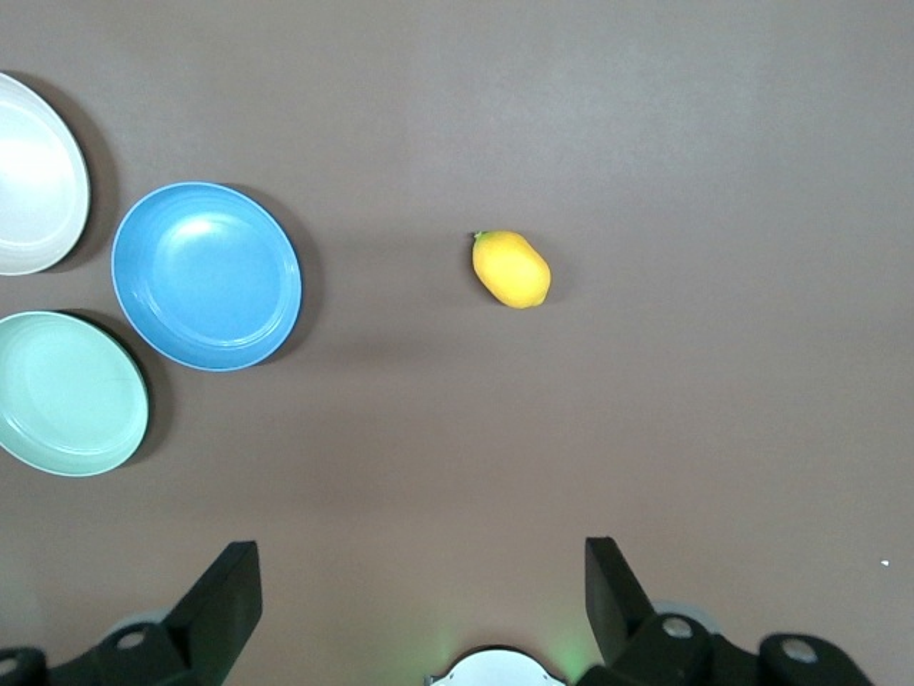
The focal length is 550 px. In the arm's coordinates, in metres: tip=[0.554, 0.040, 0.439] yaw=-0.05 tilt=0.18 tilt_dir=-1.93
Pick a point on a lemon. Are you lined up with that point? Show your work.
Lemon: at (509, 267)
Where the gripper would land: (469, 281)
Gap right in the image ≈ 0.040 m
Gap up in the image ≈ 0.023 m
Image right, in the arm's axes = (cos(yaw), sin(yaw)) = (cos(-0.05), sin(-0.05)) = (0.999, -0.050)
Image up, in the arm's axes = (-sin(yaw), cos(yaw)) = (0.050, 0.999)
Move = gap right * image right + gap up * image up = 0.040 * (0.999, -0.050) + 0.023 * (0.050, 0.999) = (0.041, 0.021) m
Goal = tip + move = (0.554, 0.040) + (0.041, 0.021) = (0.595, 0.061) m
Distance to move = sqrt(0.041^2 + 0.021^2) = 0.046 m
Lined up (within 0.02 m)? 0.046 >= 0.02, so no
